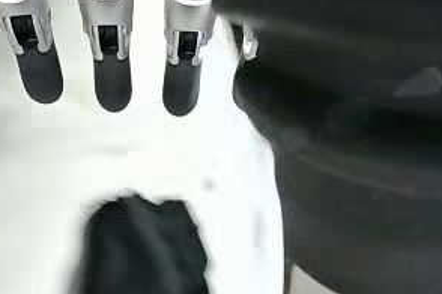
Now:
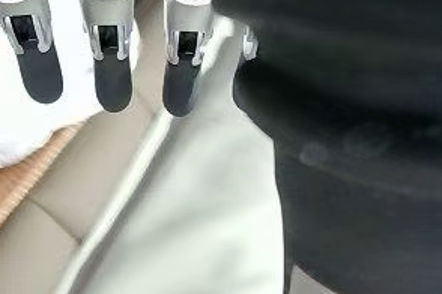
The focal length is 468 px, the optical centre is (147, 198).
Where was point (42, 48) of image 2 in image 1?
on the gripper
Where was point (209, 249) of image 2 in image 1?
out of view
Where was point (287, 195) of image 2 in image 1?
on the gripper
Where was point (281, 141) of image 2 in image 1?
on the gripper
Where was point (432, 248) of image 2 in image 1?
on the gripper
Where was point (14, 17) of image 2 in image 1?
on the gripper
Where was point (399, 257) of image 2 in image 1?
on the gripper
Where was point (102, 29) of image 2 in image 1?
on the gripper
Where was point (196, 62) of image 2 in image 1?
on the gripper
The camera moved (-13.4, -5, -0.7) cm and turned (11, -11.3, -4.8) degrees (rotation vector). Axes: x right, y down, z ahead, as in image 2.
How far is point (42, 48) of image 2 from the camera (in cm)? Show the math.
Same point in image 1: it moves with the camera, so can't triangulate
Depth ≈ 15.1 cm
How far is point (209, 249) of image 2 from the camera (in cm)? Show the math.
Same point in image 1: out of view, so can't triangulate
Depth ≈ 46.2 cm
